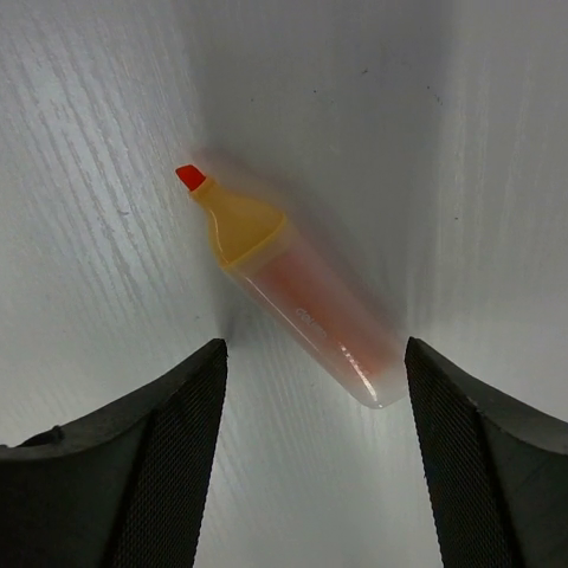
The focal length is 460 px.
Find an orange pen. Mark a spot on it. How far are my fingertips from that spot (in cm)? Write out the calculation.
Where the fingertips would meet: at (313, 350), depth ≈ 14.9 cm
Orange pen: at (259, 249), depth ≈ 12.4 cm
Forward = object depth - fingertip depth = 12.4 - 14.9 = -2.5 cm
Right of the fingertips ≈ -1.4 cm
Down from the fingertips ≈ -3.0 cm
Distance = √(forward² + right² + down²) = √((-2.5)² + (-1.4)² + (-3.0)²) = 4.1 cm
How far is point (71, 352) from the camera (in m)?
0.147
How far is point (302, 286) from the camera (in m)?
0.135
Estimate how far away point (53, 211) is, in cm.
12.0
